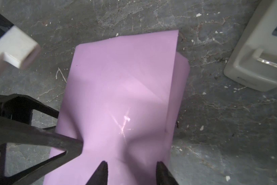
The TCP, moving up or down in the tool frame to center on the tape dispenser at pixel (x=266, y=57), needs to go 0.07 m up.
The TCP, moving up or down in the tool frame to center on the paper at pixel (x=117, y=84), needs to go 0.05 m up.
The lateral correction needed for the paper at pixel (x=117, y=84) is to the left.
